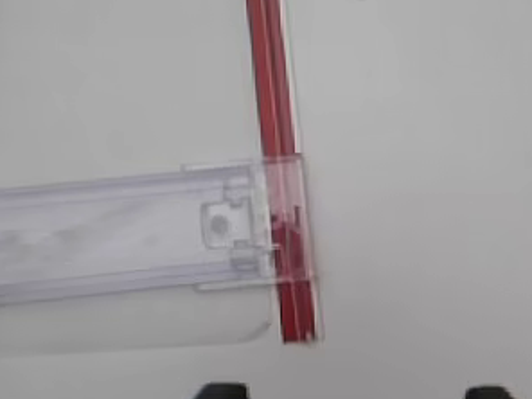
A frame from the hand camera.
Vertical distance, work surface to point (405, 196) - 0.0 centimetres
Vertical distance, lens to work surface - 26.6 centimetres
